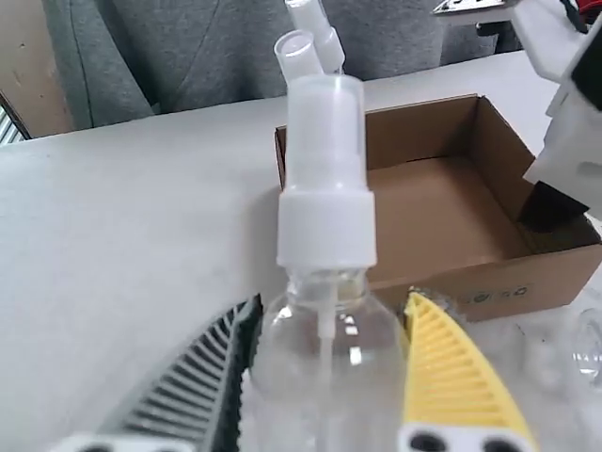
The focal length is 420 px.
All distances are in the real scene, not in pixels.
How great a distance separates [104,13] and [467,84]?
1.233 feet

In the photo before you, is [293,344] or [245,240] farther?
[245,240]

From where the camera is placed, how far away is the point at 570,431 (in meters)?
0.202

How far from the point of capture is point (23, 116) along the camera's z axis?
112.0 centimetres

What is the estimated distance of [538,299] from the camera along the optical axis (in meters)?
0.240

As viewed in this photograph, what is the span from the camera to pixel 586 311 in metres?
0.244

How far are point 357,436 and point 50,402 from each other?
207mm

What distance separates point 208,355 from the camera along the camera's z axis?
0.124 metres

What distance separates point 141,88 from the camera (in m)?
0.487

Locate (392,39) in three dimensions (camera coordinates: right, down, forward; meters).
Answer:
(0.099, -0.205, 0.466)

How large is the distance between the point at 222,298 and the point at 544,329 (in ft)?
0.635

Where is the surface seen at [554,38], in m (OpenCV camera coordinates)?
(0.109, -0.081, 0.183)

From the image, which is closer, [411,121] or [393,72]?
[411,121]

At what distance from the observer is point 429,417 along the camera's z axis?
10.3 centimetres

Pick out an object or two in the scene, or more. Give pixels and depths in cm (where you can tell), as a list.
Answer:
- open box [434, 206]: 31.4 cm
- clear bottle [324, 358]

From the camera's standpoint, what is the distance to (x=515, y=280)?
22.2cm

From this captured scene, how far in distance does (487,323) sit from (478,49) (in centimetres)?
36.7

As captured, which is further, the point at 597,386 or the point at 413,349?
the point at 597,386
